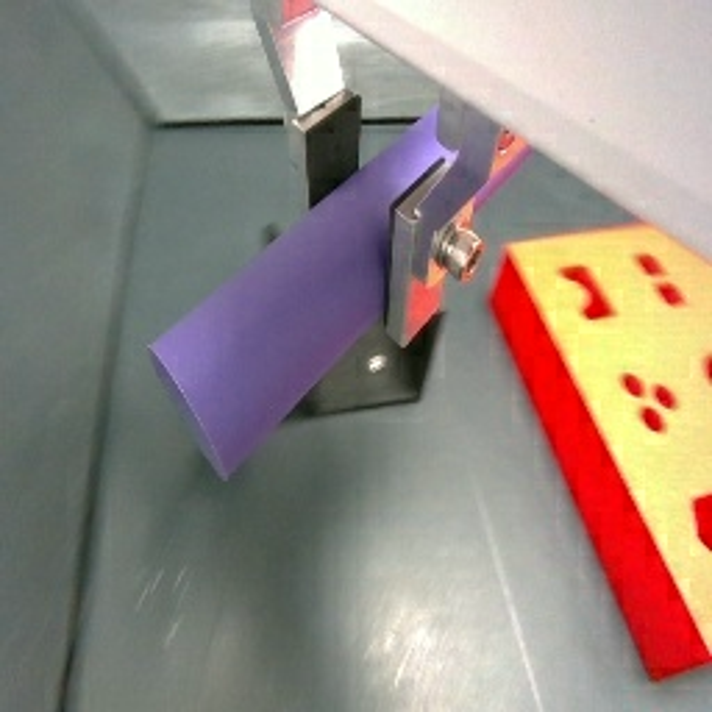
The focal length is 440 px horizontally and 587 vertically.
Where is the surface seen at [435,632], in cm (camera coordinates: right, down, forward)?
(5.1, 12.1, 25.1)

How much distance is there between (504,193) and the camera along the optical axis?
1.503 feet

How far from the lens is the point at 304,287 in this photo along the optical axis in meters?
0.113

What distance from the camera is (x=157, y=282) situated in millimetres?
363

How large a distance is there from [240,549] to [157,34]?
16.36 inches

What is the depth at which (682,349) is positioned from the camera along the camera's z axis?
0.992ft

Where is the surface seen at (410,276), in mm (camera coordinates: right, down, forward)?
(17, -16, 118)

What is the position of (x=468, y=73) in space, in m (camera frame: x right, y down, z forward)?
(0.018, -0.031, 0.064)

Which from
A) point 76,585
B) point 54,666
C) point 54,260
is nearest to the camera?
point 54,666

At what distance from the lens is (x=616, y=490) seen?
25.8 cm

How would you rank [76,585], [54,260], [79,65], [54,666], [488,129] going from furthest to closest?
[79,65] → [54,260] → [76,585] → [54,666] → [488,129]

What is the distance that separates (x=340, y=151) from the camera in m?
0.137

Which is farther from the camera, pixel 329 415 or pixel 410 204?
pixel 329 415

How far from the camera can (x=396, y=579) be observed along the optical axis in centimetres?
26.3

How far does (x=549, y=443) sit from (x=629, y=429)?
58 mm

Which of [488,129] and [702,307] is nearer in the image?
[488,129]

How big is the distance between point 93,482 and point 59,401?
0.044m

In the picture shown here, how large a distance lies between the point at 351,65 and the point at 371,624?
0.432 meters

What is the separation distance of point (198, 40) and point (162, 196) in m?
0.147

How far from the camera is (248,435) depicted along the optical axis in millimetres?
108

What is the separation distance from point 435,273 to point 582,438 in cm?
21.9

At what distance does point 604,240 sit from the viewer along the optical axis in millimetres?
353

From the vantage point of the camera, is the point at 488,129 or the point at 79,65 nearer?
the point at 488,129
